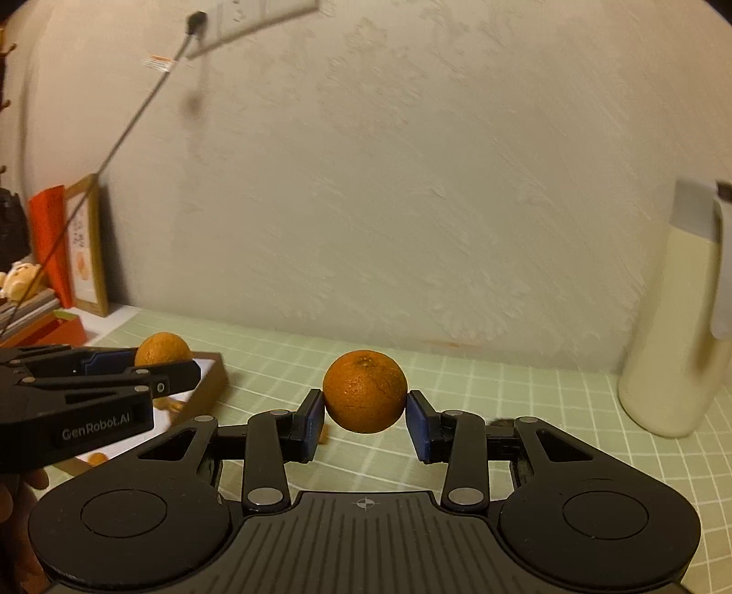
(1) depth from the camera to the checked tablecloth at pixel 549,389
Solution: 36.8 cm
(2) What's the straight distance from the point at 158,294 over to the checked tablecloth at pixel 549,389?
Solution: 75.9 cm
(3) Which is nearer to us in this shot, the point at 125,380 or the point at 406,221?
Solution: the point at 125,380
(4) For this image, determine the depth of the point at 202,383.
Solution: 35.2 cm
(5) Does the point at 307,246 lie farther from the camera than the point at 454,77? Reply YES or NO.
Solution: YES
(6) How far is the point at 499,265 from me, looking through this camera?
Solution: 40.0 cm
